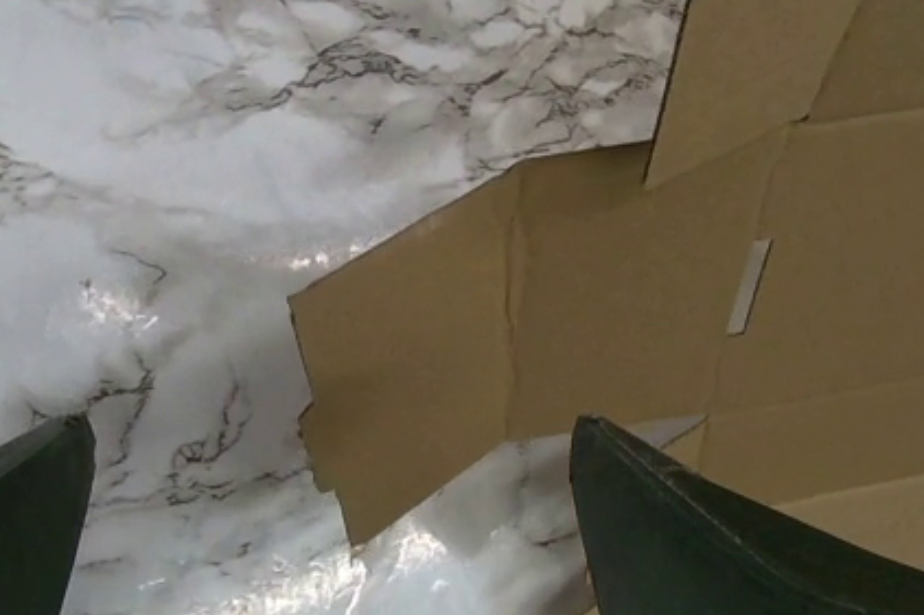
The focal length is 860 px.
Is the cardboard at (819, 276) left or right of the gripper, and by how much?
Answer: Right: 10.9 cm.
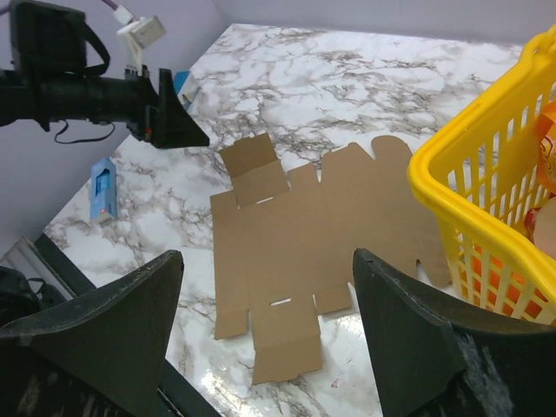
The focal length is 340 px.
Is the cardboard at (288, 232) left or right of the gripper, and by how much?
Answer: Right: 2.1 cm.
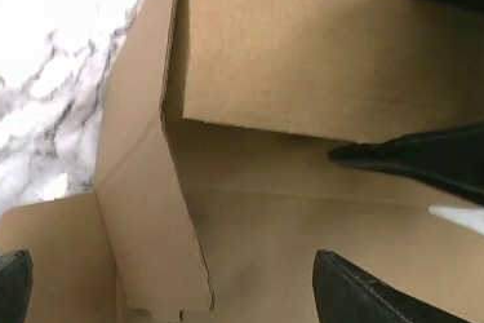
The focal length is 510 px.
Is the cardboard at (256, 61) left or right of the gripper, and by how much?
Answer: Right: 2.5 cm.
